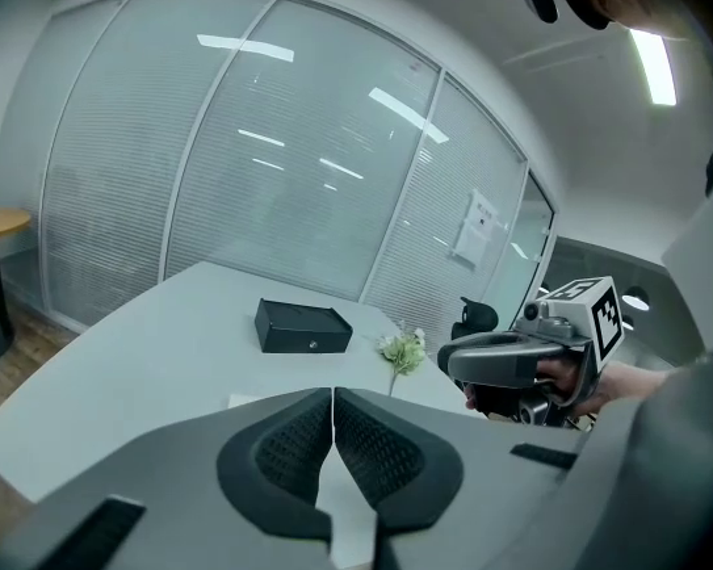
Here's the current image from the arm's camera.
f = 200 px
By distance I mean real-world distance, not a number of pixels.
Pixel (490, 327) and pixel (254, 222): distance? Somewhere around 145.4 centimeters.
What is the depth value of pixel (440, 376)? I'd estimate 66.1 centimeters.
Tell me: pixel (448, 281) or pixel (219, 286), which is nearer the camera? It looks like pixel (219, 286) is nearer.
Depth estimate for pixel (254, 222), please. 87.9 centimeters, roughly.
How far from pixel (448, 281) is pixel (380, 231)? Best guess: 68.2 centimeters.
